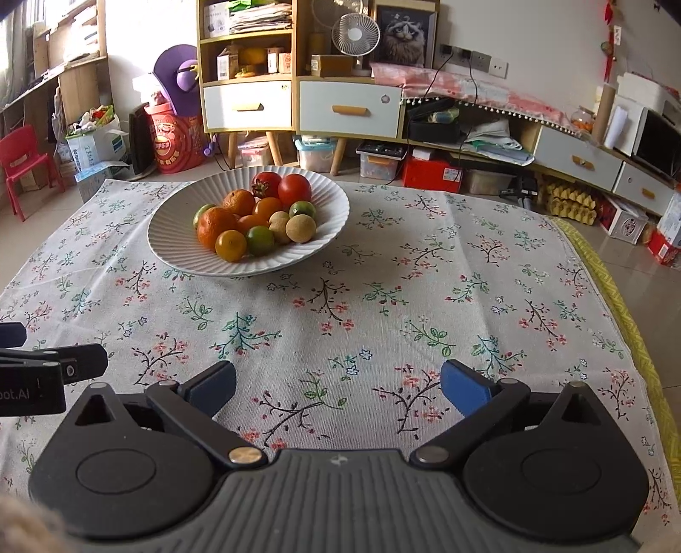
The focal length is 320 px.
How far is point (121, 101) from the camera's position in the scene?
47.50 inches

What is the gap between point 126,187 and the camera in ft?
1.44

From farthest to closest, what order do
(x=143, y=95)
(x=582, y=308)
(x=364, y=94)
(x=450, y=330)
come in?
(x=143, y=95) → (x=364, y=94) → (x=582, y=308) → (x=450, y=330)

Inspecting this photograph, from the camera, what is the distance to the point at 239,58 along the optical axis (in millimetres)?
957

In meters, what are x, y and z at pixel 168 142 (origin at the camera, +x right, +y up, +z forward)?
(-0.739, 0.641, 1.131)

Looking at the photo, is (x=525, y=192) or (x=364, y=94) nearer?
(x=364, y=94)

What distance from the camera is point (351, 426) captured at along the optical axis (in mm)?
186

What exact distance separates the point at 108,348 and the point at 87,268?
0.457 feet

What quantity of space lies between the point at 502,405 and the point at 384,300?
7.67 inches

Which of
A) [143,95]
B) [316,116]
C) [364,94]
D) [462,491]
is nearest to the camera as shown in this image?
[462,491]

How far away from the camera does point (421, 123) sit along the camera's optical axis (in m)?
0.97

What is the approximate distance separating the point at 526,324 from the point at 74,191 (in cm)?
192.8

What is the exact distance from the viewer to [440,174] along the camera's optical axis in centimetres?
109.8

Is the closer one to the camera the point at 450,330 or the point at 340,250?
the point at 450,330

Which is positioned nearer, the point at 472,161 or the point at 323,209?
the point at 323,209

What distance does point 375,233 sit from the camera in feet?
1.12

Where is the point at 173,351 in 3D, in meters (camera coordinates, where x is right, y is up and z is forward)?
(-0.129, -0.049, 0.223)

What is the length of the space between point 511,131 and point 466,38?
442 millimetres

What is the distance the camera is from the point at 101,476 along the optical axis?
36mm

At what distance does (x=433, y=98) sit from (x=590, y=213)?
885 mm

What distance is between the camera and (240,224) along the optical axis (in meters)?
0.29

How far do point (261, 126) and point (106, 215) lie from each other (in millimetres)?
858

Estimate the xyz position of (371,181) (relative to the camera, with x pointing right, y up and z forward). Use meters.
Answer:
(0.128, 0.414, 1.165)
